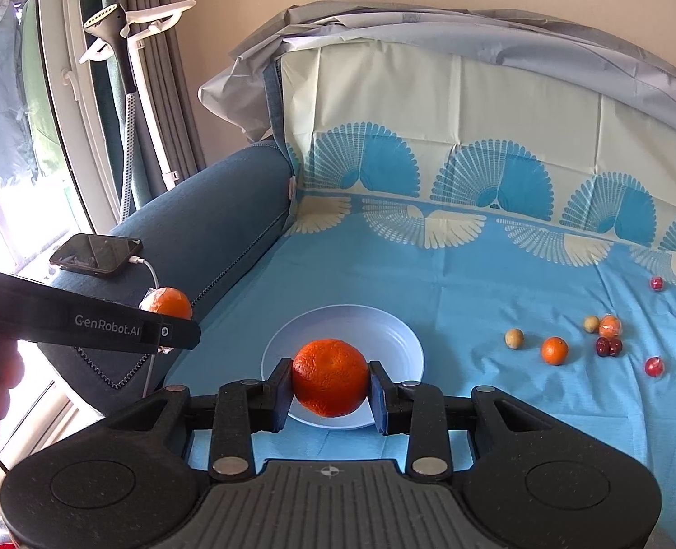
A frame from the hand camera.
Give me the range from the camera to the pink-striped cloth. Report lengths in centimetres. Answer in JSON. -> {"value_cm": null}
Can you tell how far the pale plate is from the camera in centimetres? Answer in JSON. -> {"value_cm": 42.2}
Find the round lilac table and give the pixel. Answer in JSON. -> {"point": null}
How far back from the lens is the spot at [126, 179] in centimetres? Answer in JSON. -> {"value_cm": 71.9}
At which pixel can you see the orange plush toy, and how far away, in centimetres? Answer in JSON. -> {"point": null, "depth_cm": null}
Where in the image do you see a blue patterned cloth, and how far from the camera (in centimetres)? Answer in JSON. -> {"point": [470, 301], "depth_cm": 49.1}
